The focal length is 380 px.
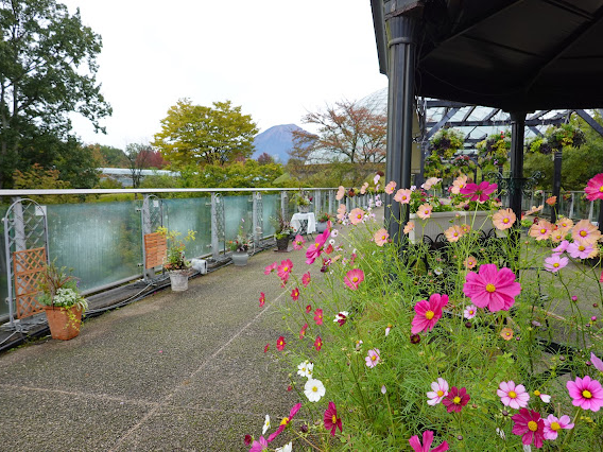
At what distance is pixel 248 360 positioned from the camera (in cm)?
297

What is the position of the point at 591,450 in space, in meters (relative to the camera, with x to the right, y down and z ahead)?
(0.72, 0.56, 0.96)

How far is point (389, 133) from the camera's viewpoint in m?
2.76

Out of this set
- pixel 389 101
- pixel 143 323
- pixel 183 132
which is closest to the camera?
pixel 389 101

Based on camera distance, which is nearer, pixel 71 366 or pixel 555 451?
pixel 555 451

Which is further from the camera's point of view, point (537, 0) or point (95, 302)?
point (95, 302)

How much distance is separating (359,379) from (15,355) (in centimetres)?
323

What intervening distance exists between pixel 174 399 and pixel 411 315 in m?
1.79

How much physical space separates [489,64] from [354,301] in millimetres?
3479

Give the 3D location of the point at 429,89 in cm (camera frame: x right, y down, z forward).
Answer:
(148, -158, 443)

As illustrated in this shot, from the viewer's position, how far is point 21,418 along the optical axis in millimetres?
2215

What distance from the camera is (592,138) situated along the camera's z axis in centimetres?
1421

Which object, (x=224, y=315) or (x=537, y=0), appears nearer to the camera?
(x=537, y=0)

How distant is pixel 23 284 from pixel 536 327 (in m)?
4.06

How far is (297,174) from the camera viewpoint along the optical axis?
81.0 ft

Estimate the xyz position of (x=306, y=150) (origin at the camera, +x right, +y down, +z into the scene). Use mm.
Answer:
(294, -5048, 25149)

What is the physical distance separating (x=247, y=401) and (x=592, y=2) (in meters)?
3.88

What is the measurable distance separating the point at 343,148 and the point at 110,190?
20.9m

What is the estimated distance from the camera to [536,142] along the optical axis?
8321 millimetres

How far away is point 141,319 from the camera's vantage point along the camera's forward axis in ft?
13.2

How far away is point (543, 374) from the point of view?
128 centimetres

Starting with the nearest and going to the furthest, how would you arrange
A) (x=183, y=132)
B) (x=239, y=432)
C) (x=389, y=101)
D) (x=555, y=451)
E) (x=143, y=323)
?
(x=555, y=451) → (x=239, y=432) → (x=389, y=101) → (x=143, y=323) → (x=183, y=132)

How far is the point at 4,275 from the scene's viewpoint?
3.44m
